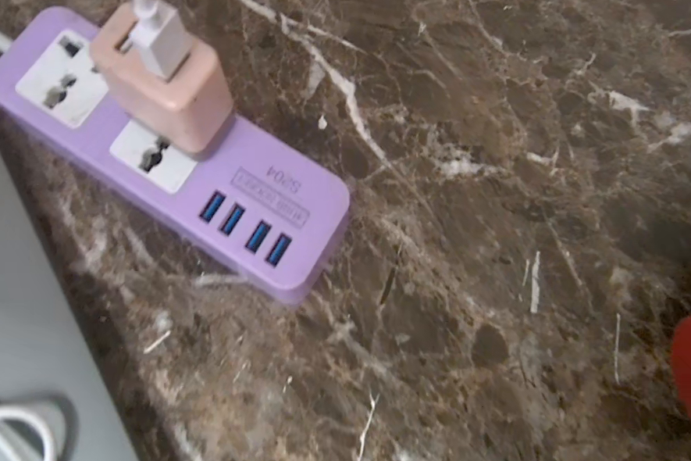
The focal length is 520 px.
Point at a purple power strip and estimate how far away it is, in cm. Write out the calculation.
Location: (254, 200)
Endpoints: (10, 47), (332, 254)
Size in the image = √((332 - 10)² + (254 - 47)²) = 383 px
Physical size ≈ 16.0 cm
Depth = focal length · physical size / size in the image = 520 · 16.0 / 383 = 21.7 cm
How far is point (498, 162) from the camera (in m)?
0.250
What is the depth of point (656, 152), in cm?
25.3
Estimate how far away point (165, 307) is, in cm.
22.6
